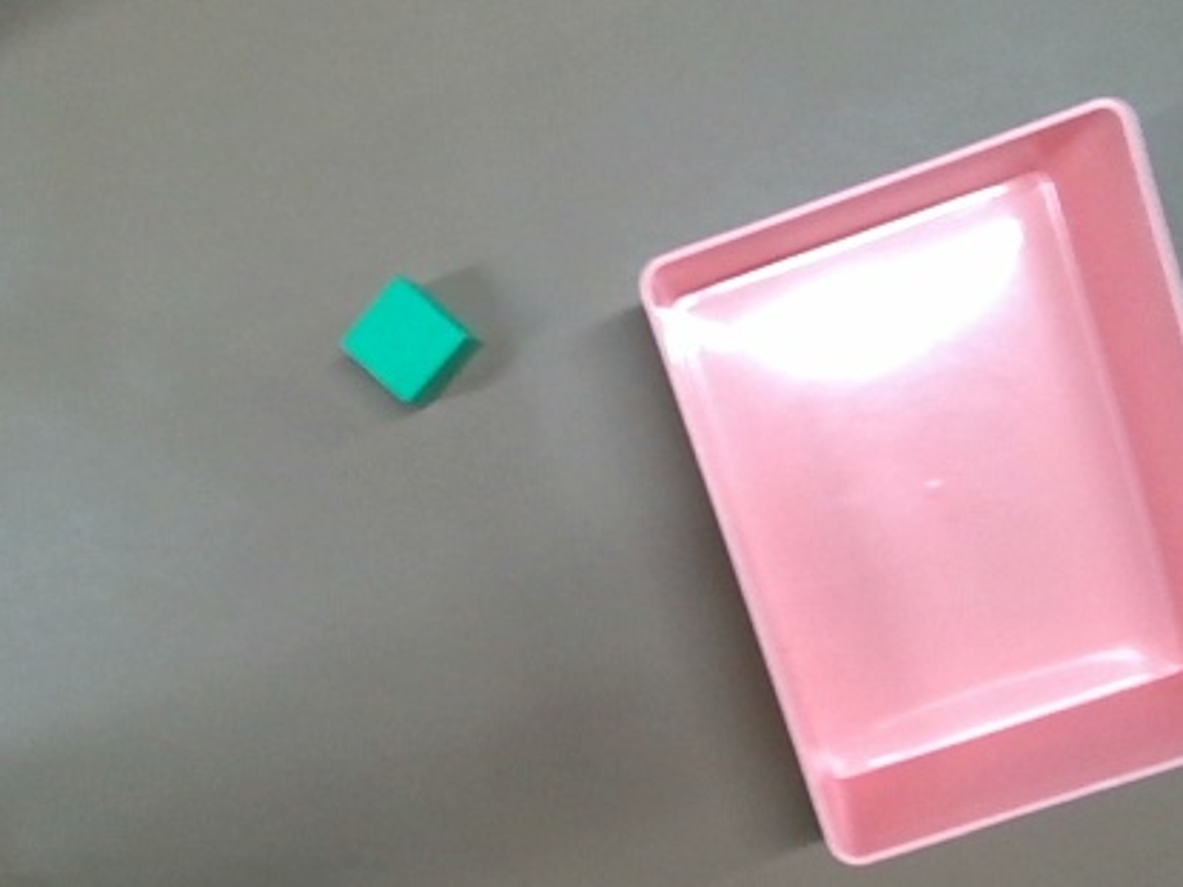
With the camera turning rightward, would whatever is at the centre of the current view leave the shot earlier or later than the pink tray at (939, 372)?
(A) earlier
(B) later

(A)

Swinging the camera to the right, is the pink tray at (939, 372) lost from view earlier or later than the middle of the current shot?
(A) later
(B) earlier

(A)

